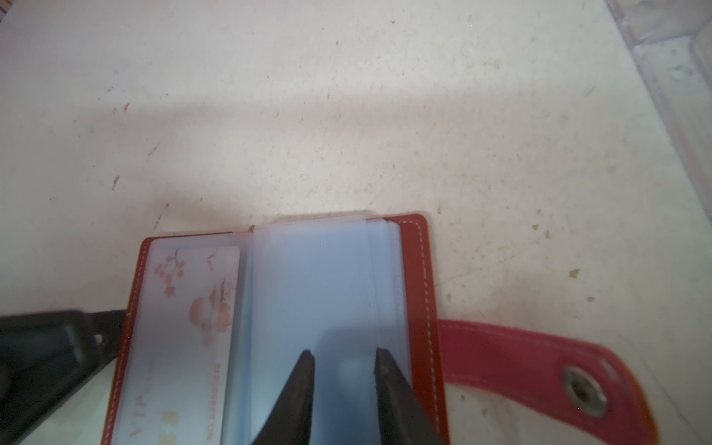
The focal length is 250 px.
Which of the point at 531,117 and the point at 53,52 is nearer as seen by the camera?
the point at 531,117

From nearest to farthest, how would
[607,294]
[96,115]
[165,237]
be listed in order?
[607,294] → [165,237] → [96,115]

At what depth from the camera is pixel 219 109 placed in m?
0.170

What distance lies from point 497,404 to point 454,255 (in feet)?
0.170

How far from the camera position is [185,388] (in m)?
0.114

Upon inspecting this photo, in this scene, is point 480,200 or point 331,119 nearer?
point 480,200

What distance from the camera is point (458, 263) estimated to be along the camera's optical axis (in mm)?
106

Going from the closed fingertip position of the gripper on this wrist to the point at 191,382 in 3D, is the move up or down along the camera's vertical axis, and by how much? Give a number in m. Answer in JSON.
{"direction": "down", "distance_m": 0.018}

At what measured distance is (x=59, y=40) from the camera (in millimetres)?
262

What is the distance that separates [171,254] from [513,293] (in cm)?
16.3

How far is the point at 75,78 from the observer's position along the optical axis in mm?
232

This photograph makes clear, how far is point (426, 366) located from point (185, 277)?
0.120 m

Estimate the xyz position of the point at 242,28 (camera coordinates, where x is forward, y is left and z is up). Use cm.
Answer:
(18.9, 7.4, 13.7)

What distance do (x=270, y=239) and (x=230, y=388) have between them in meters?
0.063

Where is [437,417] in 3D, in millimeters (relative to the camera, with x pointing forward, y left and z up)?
(88, -34, -65)

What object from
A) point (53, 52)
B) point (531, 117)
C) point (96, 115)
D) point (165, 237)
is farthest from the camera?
point (53, 52)

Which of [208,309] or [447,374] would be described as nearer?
[447,374]

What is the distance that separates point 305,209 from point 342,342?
64 millimetres

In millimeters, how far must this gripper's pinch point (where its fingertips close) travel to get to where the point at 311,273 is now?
35

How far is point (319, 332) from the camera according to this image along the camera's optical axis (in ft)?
0.338

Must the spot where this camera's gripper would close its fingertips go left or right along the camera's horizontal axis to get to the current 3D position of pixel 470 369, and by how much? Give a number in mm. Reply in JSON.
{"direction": "right", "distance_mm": 48}

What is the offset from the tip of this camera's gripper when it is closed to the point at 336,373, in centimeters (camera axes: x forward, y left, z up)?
(0.3, 0.1, -0.5)

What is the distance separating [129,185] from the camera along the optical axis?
172mm

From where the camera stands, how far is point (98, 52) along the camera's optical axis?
0.235 m

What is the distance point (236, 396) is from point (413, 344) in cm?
7.9

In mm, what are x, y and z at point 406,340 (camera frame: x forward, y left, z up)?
(95, -25, -42)

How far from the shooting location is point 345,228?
0.111 metres
